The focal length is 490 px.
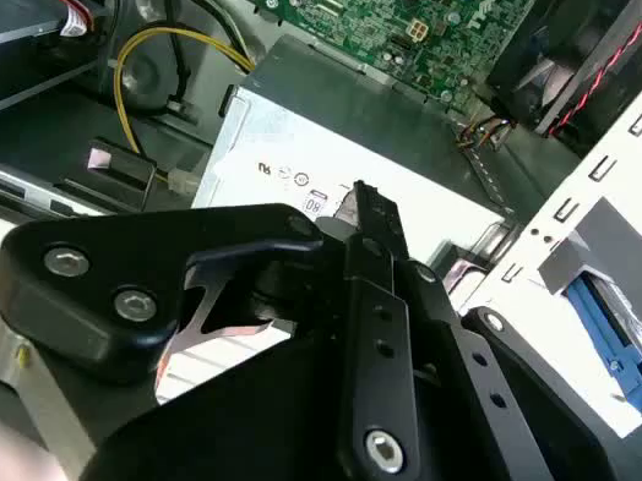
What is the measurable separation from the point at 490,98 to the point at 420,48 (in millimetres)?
63

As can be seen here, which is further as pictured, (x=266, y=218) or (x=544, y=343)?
(x=544, y=343)

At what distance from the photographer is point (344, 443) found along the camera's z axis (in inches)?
2.48

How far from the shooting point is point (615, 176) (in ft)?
0.635

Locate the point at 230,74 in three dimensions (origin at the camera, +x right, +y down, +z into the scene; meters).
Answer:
(-0.063, -0.117, 0.344)

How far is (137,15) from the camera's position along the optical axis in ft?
1.061

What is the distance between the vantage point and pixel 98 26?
313mm

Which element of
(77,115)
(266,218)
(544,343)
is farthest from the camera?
(544,343)

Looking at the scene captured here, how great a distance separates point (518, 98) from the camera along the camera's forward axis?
241 millimetres

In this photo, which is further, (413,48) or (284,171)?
(413,48)

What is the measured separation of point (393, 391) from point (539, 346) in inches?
17.73

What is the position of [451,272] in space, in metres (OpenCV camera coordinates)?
(0.062, 0.015, 0.228)

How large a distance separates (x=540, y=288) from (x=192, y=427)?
42.8 cm

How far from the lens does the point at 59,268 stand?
7.6 cm

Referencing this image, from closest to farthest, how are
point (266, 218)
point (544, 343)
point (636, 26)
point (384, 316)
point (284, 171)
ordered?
1. point (384, 316)
2. point (266, 218)
3. point (636, 26)
4. point (284, 171)
5. point (544, 343)

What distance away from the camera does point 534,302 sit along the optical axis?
0.442 metres

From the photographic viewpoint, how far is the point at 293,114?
0.670ft

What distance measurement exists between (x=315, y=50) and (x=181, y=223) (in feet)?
0.865

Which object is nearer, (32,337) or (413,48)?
(32,337)

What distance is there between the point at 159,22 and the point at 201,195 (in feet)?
0.491

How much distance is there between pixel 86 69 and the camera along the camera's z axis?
1.068 feet

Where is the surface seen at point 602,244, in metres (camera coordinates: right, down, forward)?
(0.197, 0.003, 0.334)
